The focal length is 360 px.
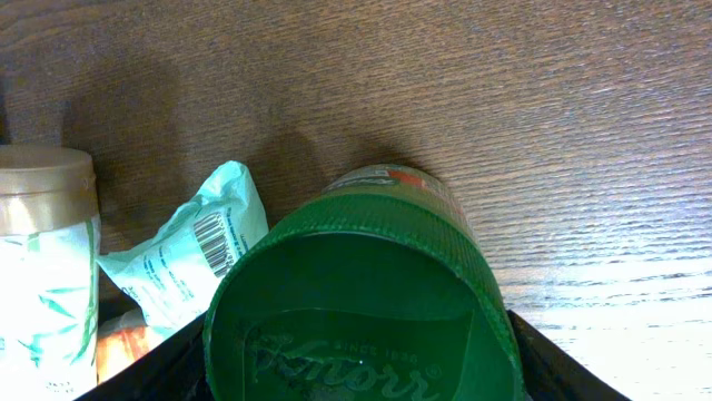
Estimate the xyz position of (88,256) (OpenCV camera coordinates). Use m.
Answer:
(-0.115, 0.025, 0.155)

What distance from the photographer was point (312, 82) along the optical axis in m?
0.146

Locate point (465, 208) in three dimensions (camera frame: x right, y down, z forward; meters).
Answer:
(0.045, 0.004, 0.145)

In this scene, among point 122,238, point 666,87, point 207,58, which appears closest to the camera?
point 666,87

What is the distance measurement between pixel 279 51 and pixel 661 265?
0.557 feet

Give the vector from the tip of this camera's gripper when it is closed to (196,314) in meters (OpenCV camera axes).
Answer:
(-0.062, 0.011, 0.049)

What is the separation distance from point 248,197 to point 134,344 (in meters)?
0.095

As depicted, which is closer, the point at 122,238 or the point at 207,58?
the point at 207,58

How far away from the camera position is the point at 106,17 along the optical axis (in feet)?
0.515

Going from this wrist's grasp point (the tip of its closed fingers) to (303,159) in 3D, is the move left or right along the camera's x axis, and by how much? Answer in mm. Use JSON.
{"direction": "left", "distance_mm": 21}

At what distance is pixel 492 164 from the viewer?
5.49 inches

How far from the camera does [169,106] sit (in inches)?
6.31

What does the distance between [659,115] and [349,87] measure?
0.111m

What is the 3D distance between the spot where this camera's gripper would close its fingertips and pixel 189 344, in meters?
0.041

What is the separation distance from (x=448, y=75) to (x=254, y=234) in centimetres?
9.6

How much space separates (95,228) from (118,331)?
51 millimetres

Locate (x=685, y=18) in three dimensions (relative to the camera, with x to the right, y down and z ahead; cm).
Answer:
(10.9, -5.9, 11.8)

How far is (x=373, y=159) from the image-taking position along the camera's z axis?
0.148 meters

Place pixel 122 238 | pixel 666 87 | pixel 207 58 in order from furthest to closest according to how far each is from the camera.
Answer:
pixel 122 238 > pixel 207 58 > pixel 666 87

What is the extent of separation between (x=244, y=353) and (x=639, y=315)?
0.151 metres

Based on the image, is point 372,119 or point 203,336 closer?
point 203,336

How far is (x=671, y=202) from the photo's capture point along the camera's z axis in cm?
13.0

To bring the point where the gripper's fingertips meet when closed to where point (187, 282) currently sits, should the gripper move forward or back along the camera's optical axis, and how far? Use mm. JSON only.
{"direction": "forward", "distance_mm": 45}

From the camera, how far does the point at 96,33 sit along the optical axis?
0.524ft

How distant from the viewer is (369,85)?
142 mm

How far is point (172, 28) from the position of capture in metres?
0.152
